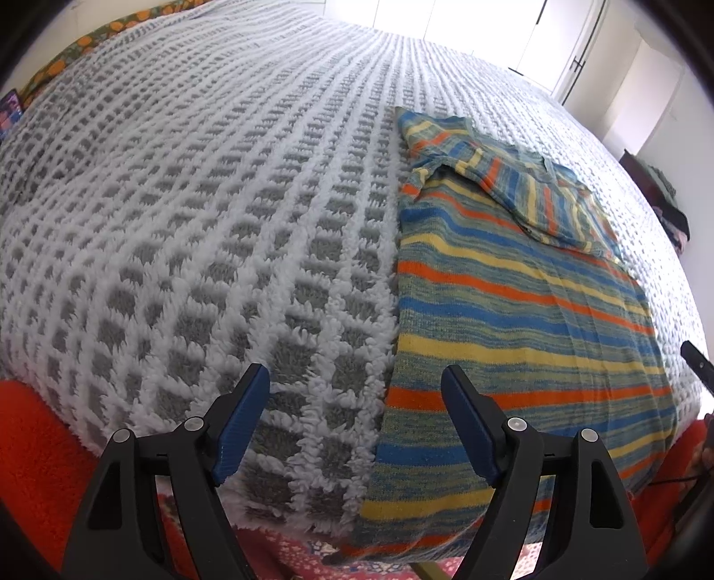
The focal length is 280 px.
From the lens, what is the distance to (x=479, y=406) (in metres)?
0.08

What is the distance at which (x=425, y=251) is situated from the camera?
175 mm

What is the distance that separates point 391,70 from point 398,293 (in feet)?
1.89

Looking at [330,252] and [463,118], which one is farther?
[463,118]

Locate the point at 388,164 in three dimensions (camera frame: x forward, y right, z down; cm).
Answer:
(24.2, 3.3, -12.5)

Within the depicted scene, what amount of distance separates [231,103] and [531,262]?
0.40 metres

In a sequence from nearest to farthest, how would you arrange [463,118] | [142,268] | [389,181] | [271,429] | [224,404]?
[224,404]
[271,429]
[142,268]
[389,181]
[463,118]

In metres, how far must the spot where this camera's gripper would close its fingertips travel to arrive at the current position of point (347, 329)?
0.02

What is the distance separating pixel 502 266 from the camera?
0.611 feet

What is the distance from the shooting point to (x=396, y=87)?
38.8cm

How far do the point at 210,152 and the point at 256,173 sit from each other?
7.0cm

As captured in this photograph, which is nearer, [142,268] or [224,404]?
[224,404]

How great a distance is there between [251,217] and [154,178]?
4.92 inches

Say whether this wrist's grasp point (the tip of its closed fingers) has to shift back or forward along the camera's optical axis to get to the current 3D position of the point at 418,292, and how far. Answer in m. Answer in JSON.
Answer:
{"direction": "forward", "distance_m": 0.029}

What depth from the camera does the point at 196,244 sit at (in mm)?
154

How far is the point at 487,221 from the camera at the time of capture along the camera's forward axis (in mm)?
214

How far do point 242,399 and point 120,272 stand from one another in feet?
0.43

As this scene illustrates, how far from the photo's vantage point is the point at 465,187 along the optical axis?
23.4 cm

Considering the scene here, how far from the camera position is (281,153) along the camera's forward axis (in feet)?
0.74

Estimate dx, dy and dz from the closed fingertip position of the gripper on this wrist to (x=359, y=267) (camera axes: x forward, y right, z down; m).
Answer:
(0.038, 0.003, -0.051)

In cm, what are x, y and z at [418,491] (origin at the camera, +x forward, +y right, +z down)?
(10.1, 3.0, 9.1)

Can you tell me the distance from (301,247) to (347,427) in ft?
0.36

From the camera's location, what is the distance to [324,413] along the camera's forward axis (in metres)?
0.12

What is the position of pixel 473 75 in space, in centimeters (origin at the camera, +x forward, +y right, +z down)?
(64.1, 40.1, -73.5)

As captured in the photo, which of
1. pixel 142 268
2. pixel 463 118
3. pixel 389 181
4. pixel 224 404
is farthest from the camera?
pixel 463 118

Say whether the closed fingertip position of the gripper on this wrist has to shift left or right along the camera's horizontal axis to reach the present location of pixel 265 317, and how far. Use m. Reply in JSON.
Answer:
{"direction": "left", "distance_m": 0.045}

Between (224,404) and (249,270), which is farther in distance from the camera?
(249,270)
